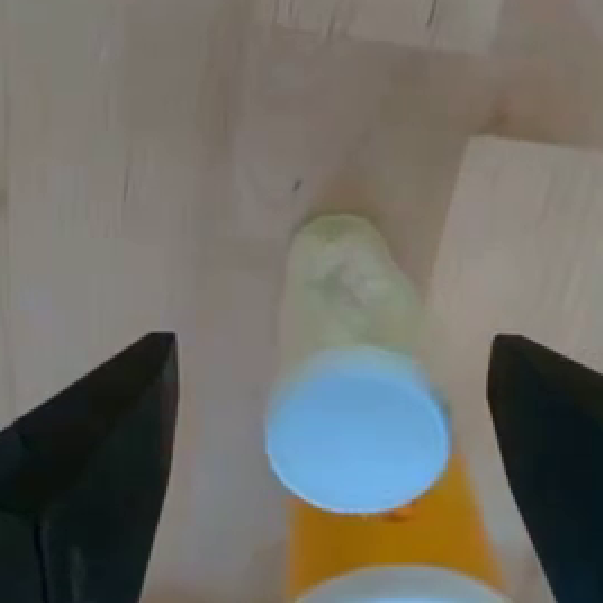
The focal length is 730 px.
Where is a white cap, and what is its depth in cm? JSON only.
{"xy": [361, 430], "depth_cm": 10.2}
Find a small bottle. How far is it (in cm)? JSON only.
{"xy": [394, 577], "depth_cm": 11.4}
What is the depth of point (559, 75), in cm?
13.9
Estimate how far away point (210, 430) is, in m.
0.178
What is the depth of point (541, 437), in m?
0.089
